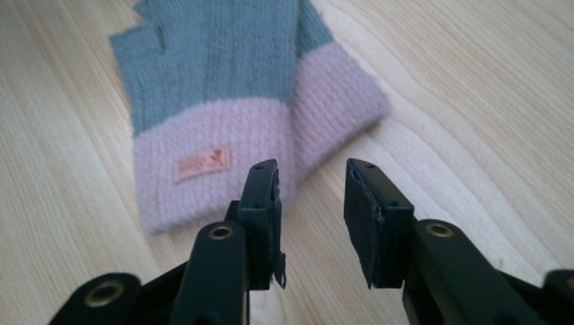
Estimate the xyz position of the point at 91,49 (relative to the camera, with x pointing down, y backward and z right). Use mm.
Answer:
(-72, -185, -124)

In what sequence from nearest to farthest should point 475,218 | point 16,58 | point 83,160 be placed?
point 475,218
point 83,160
point 16,58

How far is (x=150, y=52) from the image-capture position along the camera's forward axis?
6.66 inches

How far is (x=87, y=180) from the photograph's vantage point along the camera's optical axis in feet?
0.535

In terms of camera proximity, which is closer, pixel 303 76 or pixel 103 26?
pixel 303 76

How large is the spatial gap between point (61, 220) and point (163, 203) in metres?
0.067

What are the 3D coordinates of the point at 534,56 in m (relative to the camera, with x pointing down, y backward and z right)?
(-0.060, -0.166, 0.141)

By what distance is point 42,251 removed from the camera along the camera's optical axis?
15.4cm

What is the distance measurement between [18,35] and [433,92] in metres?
0.263

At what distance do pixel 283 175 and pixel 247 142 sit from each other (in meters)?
0.024

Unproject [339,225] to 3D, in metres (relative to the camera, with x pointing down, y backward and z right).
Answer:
(0.032, -0.149, 0.027)

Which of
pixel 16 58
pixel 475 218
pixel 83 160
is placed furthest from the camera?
pixel 16 58

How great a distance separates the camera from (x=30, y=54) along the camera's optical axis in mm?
187

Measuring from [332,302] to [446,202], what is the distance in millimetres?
76

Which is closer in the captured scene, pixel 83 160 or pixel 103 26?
pixel 83 160

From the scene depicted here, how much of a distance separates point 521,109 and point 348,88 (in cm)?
9.8

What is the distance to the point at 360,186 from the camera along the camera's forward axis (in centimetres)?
8.3

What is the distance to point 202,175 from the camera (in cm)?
13.1

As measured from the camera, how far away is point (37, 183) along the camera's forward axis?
0.540 feet

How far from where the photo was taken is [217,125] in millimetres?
136

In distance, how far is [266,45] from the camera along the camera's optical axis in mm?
158

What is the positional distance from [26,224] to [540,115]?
0.285 m

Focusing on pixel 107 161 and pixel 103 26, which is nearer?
pixel 107 161
